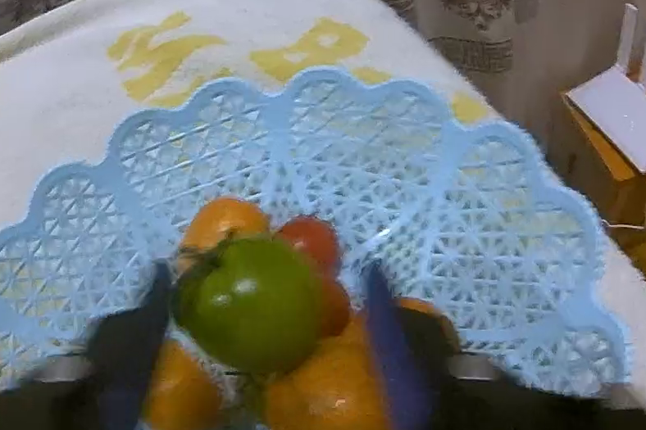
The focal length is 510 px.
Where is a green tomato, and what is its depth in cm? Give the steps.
Location: (249, 303)
Edges: (177, 300), (320, 308)
Span in the image = sqrt((320 - 177)^2 + (308 - 300)^2) = 143 px
Actual span ≈ 3.1 cm
Depth = focal length * actual span / span in the image = 510 * 3.1 / 143 = 11.1 cm
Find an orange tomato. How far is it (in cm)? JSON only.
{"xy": [185, 403], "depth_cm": 13.8}
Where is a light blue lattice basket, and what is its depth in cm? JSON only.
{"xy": [472, 229], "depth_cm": 16.7}
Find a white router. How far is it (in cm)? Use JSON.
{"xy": [640, 125], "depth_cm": 69.7}
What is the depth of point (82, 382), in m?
0.073
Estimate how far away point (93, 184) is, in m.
0.204
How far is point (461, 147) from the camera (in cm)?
17.2
